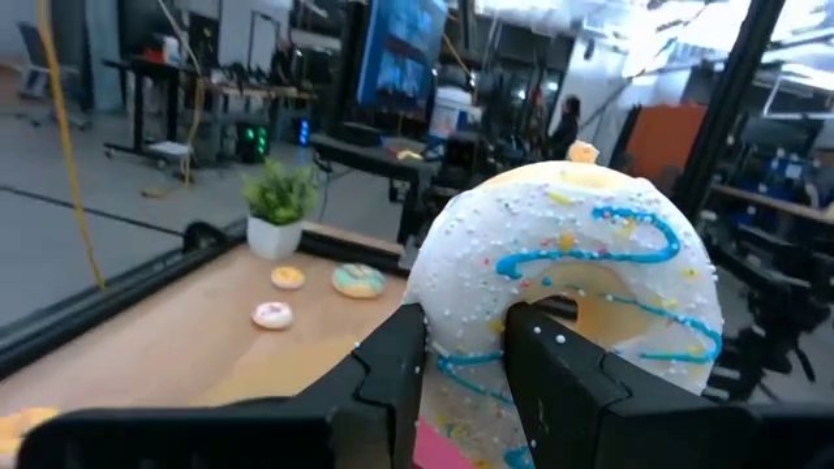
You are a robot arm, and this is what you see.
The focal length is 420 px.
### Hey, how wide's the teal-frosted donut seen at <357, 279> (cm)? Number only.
8.3

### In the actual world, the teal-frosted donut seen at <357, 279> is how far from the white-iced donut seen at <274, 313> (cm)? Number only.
15.8

